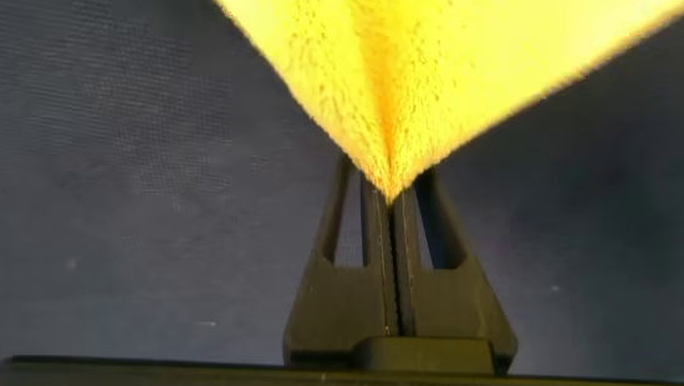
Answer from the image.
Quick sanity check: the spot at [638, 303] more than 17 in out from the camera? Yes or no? no
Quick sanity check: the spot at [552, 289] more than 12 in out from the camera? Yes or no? no
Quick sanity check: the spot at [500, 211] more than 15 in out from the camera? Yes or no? no
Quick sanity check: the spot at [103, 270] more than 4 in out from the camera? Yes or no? yes
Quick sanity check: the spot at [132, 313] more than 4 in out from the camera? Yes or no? yes
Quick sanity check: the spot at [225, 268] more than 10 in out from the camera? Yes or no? no
